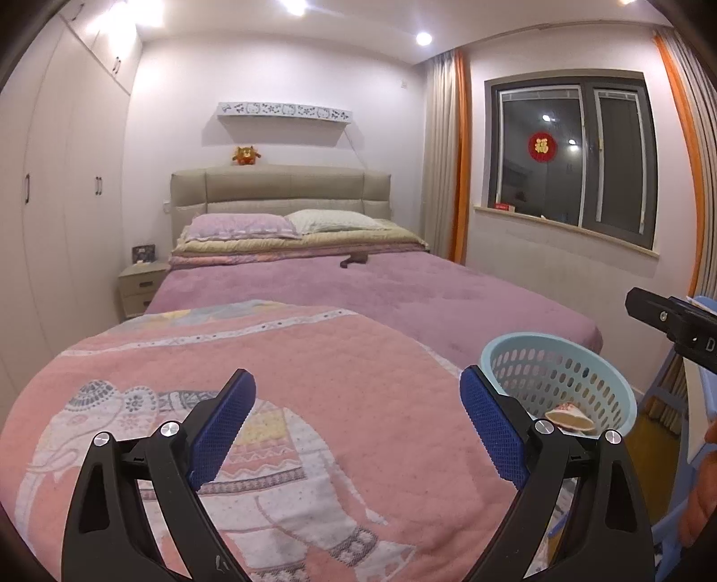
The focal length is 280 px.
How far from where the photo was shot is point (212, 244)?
53.80 inches

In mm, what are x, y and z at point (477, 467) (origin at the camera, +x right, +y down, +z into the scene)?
(92, 133, 170)

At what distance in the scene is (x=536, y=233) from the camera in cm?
169.6

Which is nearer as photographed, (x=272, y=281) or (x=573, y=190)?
(x=272, y=281)

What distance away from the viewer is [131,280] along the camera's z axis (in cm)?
148.2

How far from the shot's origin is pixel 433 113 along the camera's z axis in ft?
7.398

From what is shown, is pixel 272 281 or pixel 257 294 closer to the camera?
pixel 257 294

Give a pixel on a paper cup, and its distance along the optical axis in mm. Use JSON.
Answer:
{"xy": [572, 417], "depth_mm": 298}

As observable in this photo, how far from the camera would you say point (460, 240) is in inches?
91.66

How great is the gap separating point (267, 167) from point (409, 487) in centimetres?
222.6

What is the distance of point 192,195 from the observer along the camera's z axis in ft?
5.472

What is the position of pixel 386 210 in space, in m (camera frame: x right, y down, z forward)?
(0.249, -0.785, 2.436)

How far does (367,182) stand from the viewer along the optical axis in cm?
229.4

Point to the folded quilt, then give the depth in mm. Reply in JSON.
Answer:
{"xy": [314, 403], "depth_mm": 236}

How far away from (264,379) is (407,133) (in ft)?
9.404

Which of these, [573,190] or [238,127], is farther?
[238,127]

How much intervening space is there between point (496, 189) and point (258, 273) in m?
2.023

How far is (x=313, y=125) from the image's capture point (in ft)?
6.715

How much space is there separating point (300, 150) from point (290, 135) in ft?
0.522
